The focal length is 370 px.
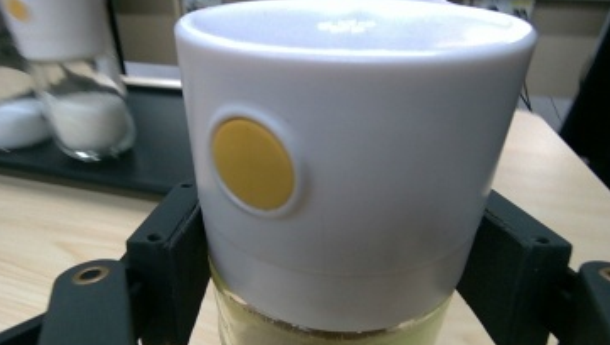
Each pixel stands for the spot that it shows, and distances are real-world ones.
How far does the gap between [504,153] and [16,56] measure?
42.1 centimetres

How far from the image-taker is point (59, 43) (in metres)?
0.23

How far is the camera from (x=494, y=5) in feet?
4.50

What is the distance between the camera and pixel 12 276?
19.4cm

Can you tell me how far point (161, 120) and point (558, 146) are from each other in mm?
388

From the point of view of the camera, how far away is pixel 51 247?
0.21m

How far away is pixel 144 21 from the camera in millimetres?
1671

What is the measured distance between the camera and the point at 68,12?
0.759ft

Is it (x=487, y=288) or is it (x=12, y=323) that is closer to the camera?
(x=487, y=288)

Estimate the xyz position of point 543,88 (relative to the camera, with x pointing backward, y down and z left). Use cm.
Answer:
(-147.1, -33.0, -93.9)

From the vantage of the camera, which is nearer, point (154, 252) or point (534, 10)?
point (154, 252)

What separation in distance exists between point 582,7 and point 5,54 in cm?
166.6

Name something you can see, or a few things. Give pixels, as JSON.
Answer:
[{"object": "white-capped jar", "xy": [342, 181]}]

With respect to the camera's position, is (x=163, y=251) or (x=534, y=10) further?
(x=534, y=10)

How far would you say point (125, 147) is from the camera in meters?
0.30

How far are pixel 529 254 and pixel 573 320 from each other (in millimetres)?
13

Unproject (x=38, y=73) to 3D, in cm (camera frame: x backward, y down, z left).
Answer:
(-24.8, -6.9, 18.6)

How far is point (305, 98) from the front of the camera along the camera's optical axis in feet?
0.12
